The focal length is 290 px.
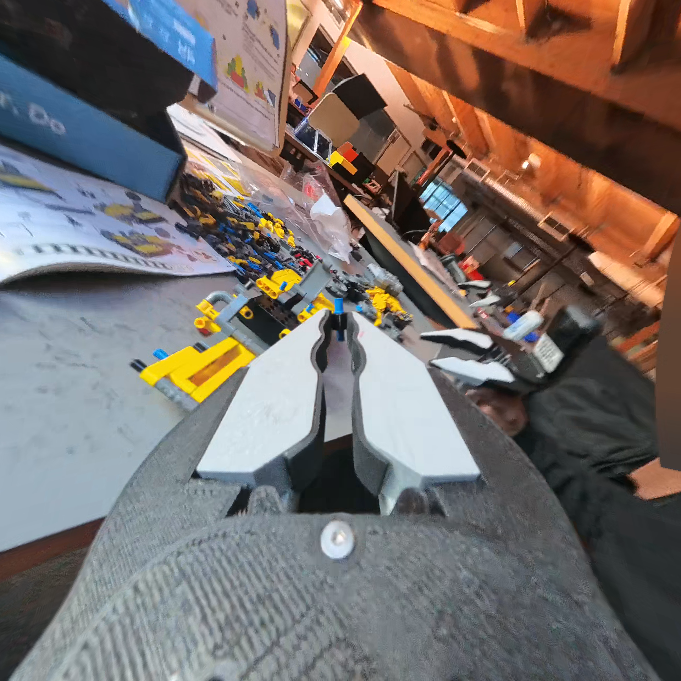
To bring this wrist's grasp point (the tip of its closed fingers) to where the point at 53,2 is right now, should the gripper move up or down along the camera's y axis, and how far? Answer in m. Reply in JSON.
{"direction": "up", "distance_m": 0.231}

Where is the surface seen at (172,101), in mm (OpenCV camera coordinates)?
(-169, -241, 289)

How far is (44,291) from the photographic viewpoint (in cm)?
15.9

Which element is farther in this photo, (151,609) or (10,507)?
(10,507)

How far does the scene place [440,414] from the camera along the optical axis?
0.08 meters

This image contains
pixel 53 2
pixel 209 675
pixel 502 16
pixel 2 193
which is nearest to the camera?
pixel 209 675

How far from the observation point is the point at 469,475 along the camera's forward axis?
64 mm

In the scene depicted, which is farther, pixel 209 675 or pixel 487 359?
pixel 487 359

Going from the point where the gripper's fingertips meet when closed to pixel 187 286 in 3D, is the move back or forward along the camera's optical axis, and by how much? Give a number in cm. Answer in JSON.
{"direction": "forward", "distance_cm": 8.8}

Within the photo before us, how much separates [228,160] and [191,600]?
0.73 meters

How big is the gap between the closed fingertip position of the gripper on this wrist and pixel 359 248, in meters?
0.75

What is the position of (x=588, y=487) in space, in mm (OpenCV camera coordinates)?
(305, 181, 351)

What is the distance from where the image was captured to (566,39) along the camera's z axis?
3.38m

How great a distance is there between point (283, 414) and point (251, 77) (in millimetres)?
703

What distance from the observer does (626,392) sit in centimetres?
94.9

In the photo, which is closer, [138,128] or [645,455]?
[138,128]

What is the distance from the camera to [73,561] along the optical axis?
114 millimetres

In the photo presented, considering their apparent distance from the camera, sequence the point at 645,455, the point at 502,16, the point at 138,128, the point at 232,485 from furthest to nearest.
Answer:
the point at 502,16, the point at 645,455, the point at 138,128, the point at 232,485

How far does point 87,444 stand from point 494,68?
5.69 m

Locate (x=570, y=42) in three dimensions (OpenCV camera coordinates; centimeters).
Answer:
(269.3, -348.7, 334.5)

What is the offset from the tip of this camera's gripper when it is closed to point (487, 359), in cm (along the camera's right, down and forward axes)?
(19.4, 4.0, 22.4)

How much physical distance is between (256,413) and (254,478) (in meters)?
0.02

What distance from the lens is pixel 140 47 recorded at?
0.832 feet

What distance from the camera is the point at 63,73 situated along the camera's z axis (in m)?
0.25

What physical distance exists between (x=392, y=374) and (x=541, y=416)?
1.09 metres

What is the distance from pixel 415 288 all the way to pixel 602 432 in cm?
72.7

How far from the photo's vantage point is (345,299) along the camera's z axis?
470 millimetres
